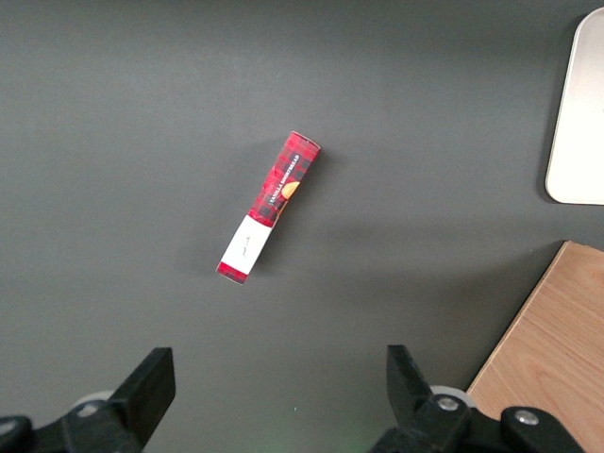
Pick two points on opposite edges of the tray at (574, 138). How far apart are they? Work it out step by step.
Physical size ≈ 23.6 cm
Edge pixels: (574, 35), (574, 204)
Size in pixels = 204 − 35 = 169 px
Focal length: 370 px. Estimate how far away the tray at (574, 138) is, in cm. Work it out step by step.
Distance from the camera = focal length × physical size ÷ size in pixels = 370 × 23.6 ÷ 169 = 51.7 cm
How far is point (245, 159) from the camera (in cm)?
53.5
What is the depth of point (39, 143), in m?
0.527
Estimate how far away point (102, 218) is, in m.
0.556
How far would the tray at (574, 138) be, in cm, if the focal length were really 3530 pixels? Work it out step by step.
Distance from the camera = focal length × physical size ÷ size in pixels = 3530 × 23.6 ÷ 169 = 492.9 cm
